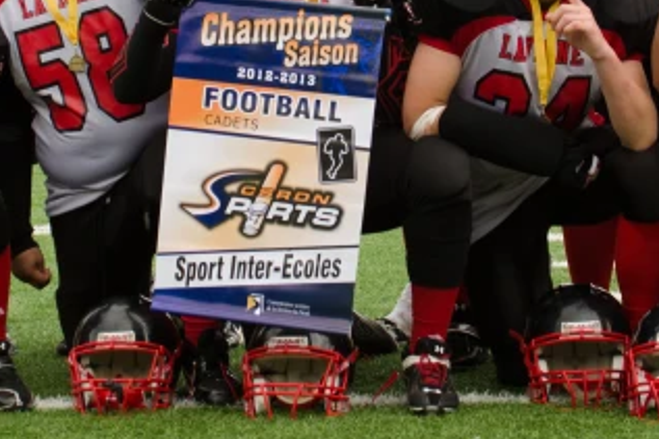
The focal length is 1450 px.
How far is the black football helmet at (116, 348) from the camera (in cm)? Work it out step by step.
Endpoints: (123, 298), (123, 411)
Actual span ≈ 29.3 cm
Span in the image = 411 − 298 = 113 px
Depth = focal length × actual span ÷ span in the image = 1450 × 29.3 ÷ 113 = 376.0 cm
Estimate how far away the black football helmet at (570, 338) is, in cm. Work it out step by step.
Endpoints: (576, 284), (576, 406)
Actual span ≈ 31.9 cm
Span in the image = 406 − 284 = 122 px
Depth = focal length × actual span ÷ span in the image = 1450 × 31.9 ÷ 122 = 379.1 cm
